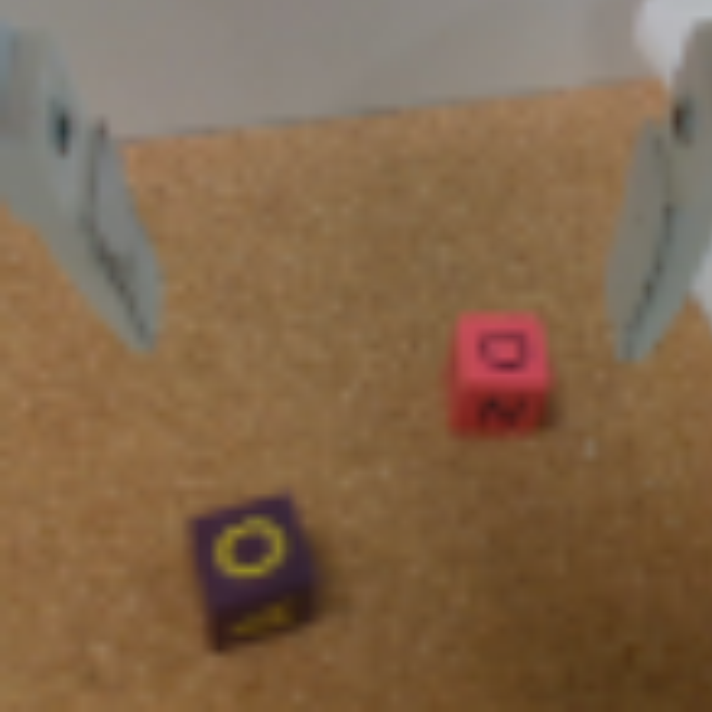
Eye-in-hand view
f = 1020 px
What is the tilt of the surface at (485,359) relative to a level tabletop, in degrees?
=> 5°.
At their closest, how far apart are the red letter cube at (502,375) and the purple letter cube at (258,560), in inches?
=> 3.2 inches.
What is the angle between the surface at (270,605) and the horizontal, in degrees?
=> 84°.
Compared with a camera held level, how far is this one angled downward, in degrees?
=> 55°.
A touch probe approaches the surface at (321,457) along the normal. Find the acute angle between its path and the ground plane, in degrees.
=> 90°.
